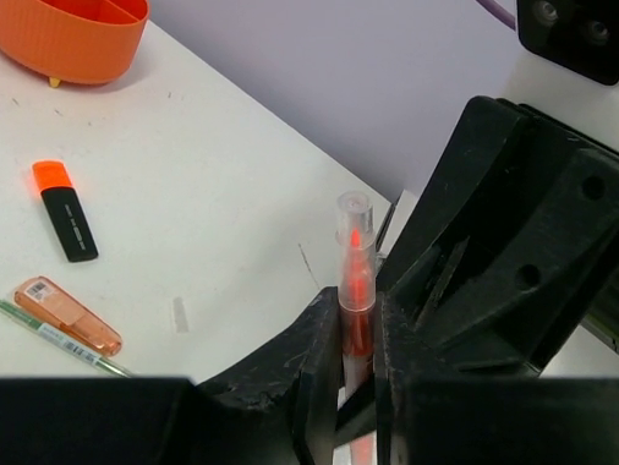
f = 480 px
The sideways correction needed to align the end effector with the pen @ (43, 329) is 24.4 centimeters left.
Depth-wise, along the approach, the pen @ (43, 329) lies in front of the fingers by 9.5 centimeters.
